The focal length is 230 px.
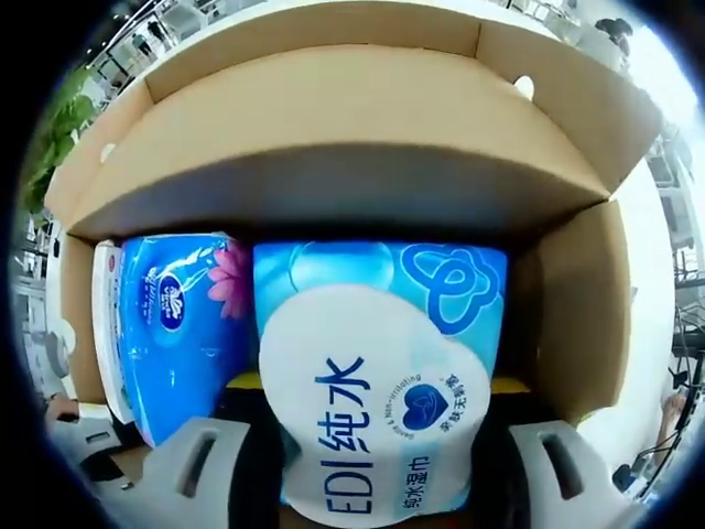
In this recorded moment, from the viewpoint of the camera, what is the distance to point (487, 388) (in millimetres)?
67

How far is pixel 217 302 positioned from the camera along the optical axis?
0.079 meters

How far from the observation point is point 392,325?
0.227 feet

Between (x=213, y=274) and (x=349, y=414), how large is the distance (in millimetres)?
72

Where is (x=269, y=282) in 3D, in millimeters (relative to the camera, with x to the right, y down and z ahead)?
(-34, 4, 77)

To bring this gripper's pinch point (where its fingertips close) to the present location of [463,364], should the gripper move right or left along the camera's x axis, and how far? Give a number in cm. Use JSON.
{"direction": "right", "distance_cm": 2.1}

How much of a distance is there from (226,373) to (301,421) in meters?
0.041

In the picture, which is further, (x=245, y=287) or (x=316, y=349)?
(x=245, y=287)

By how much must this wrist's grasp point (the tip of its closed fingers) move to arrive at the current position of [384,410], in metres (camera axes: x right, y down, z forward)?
(-0.005, -0.009, -0.062)

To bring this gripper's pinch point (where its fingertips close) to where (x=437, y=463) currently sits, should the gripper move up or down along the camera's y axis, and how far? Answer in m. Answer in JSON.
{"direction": "down", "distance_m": 0.019}

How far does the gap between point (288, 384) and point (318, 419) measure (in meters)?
0.016

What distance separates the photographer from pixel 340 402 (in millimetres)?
66

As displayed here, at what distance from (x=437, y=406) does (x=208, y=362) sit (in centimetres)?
8.9

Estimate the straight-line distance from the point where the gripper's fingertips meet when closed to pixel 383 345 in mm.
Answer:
68

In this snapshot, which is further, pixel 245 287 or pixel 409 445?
pixel 245 287

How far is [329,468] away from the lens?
0.062 m

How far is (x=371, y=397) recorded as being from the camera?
0.066 meters

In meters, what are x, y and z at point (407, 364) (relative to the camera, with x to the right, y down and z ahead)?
(0.013, 0.029, 0.067)

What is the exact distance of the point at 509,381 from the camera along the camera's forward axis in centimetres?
8.1

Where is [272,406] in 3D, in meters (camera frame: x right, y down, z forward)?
(-0.032, 0.047, 0.066)

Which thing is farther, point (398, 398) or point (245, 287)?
point (245, 287)

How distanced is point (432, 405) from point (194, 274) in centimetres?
10.0

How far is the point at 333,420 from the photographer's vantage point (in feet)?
0.214

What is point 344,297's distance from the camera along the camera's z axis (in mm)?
70

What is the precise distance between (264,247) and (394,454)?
0.292ft
